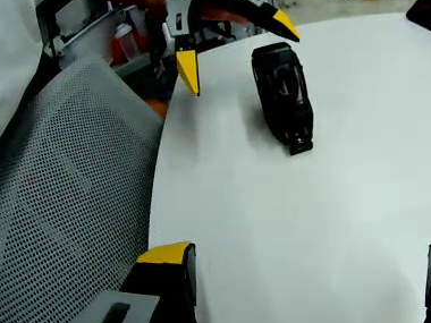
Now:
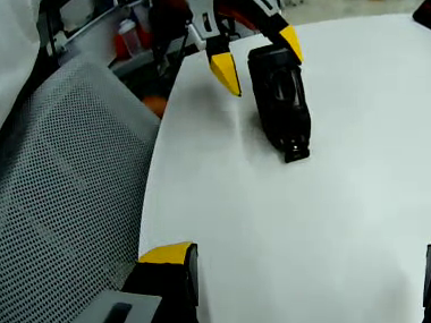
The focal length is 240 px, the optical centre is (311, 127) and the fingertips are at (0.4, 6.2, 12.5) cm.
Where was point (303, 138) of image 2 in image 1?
[306, 131]
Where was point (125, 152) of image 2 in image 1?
[129, 151]
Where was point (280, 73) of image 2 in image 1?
[283, 69]
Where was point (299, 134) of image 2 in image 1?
[303, 127]
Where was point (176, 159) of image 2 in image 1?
[180, 158]
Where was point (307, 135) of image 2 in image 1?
[310, 128]
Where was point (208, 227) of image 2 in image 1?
[208, 227]
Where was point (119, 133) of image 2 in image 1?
[123, 132]
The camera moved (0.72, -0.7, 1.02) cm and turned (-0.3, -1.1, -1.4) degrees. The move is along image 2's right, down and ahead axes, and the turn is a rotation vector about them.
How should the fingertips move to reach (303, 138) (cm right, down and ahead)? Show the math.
Match in image 1: (306, 131)
Lens distortion: small
Without the rotation = (306, 131) rotated by (0.3, 1.1, 1.4) degrees = (311, 130)
Parallax in x = 311 - 303 = 8 px, too small to triangulate
Estimated depth ~ 22.0 cm
Right of the camera = (x - centre x) * depth / focal length = (303 - 311) * 22.0 / 240 = -0.7 cm
Down from the camera = (y - centre y) * depth / focal length = (138 - 127) * 22.0 / 240 = 1.0 cm
Offset = (right, down, depth) - fingertips = (-0.7, 1.0, 22.0) - (0.4, 6.2, 12.5) = (-1.1, -5.2, 9.5) cm
Between the fingers? no
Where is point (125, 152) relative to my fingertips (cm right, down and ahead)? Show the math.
Match in image 1: (129, 151)
Lens distortion: too large to triangulate
Estimated depth ~ 22.3 cm
Right of the camera ~ -22.2 cm
Down from the camera ~ 3.0 cm
Offset = (right, down, depth) - fingertips = (-22.2, 3.0, 22.3) - (0.4, 6.2, 12.5) = (-22.6, -3.2, 9.8) cm
Between the fingers? no
